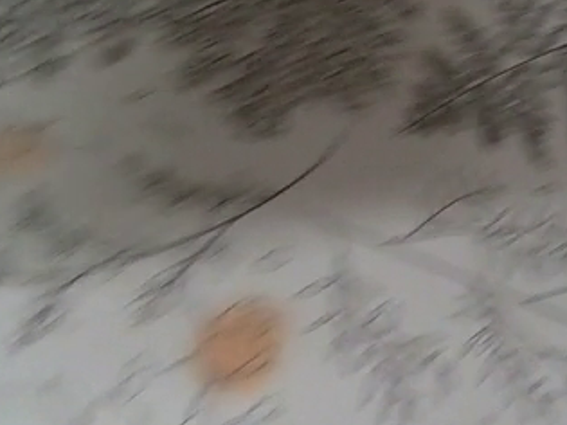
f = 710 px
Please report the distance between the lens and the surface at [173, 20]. 16.0 cm.
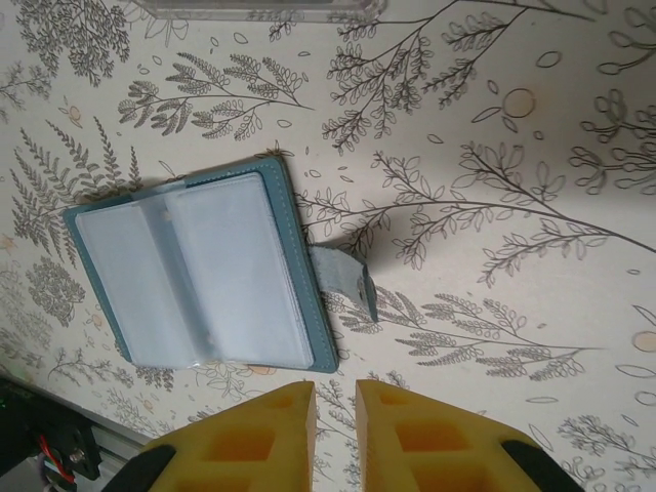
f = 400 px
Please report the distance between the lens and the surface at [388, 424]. 6.9 cm.
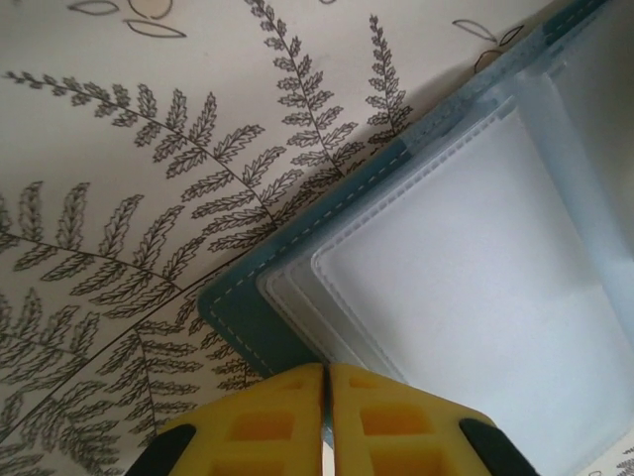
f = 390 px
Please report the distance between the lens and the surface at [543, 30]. 8.8 cm.
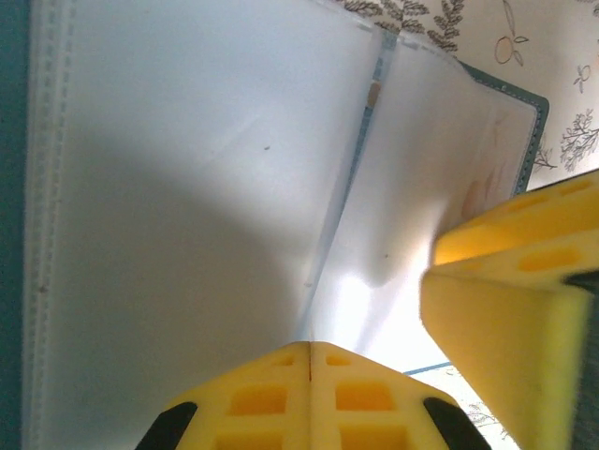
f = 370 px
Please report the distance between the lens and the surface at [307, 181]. 9.3 cm.
